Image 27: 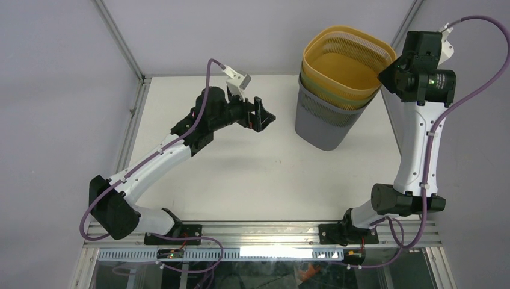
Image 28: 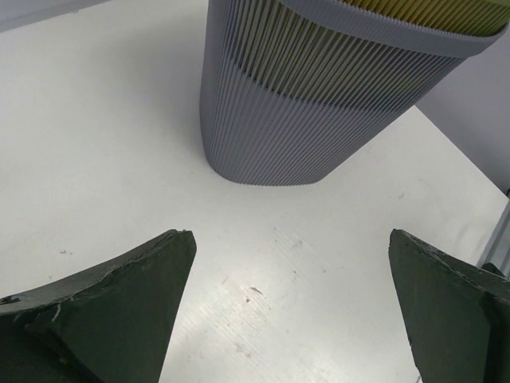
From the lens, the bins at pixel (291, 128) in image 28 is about 349 mm away.
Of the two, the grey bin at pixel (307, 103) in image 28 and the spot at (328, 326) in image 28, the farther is the spot at (328, 326) in image 28.
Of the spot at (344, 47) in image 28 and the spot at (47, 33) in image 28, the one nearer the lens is the spot at (344, 47) in image 28.
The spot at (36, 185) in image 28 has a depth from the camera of 420 mm.
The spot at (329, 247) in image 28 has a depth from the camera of 482 mm.
